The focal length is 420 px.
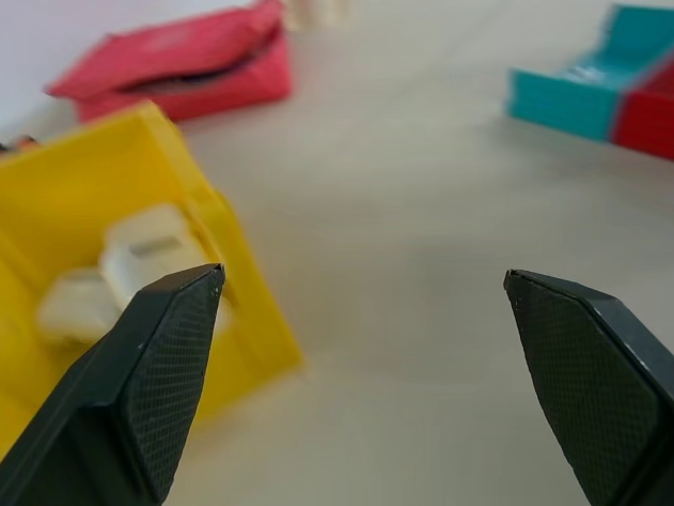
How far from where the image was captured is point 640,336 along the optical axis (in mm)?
66

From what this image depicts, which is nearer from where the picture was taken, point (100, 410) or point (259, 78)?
point (100, 410)

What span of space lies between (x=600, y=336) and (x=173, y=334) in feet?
0.230

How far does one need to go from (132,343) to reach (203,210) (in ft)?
0.330

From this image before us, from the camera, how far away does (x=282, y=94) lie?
0.424 metres

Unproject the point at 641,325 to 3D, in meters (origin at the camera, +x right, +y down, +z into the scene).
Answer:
(0.050, 0.012, 0.068)

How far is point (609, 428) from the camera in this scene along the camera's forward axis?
6.5 cm

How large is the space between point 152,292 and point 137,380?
20mm

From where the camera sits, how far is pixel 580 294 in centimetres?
7.6

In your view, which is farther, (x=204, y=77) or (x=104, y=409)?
(x=204, y=77)

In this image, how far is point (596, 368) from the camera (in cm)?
6.8

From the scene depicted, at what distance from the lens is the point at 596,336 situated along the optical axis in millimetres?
68

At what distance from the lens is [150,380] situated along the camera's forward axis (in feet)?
0.206

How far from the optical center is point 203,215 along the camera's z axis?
0.155 metres

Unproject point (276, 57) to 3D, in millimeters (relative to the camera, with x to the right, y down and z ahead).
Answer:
(-61, -195, 418)

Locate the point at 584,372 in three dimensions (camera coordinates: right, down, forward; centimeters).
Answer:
(4.2, 2.0, 7.0)

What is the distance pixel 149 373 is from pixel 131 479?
1.6 cm

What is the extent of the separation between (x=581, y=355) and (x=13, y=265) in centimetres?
29.5

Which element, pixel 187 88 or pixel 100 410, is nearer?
pixel 100 410

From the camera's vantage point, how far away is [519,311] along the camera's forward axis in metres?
0.095
